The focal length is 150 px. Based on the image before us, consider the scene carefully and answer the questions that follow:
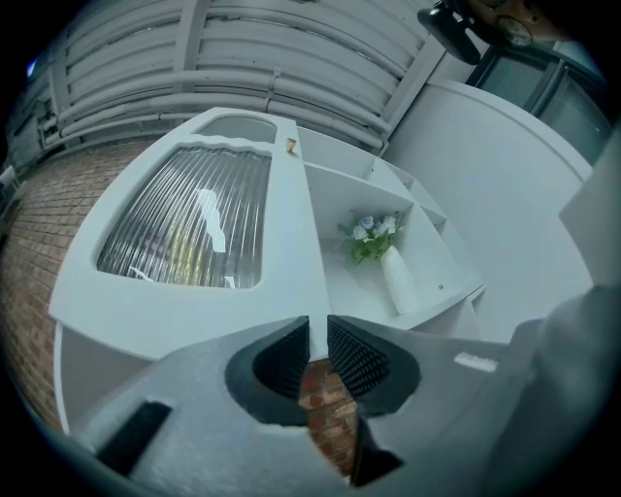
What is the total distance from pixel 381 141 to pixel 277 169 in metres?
1.334

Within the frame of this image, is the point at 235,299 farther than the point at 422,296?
No

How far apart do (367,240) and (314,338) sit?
31.4 centimetres

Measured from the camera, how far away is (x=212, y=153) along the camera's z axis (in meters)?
0.197

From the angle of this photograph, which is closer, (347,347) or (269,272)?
(347,347)

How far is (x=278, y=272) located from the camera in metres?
0.129

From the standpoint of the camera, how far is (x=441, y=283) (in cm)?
32.4

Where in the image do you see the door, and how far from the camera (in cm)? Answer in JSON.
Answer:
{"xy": [286, 276], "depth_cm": 12.9}

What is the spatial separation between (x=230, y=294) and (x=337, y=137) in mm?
1323

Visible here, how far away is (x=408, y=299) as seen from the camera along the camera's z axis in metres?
0.336

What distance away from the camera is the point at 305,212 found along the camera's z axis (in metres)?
0.163

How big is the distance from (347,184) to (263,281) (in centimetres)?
31.3

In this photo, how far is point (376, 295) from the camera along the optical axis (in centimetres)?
46.0

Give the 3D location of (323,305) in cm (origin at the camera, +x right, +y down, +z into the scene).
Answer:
(0.9, 5.2, 12.3)

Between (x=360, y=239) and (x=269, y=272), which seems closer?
(x=269, y=272)

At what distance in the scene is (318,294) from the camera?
0.126m

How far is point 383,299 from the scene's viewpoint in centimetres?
45.8

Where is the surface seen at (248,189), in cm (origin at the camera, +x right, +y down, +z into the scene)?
(-8.7, -7.8, 18.3)
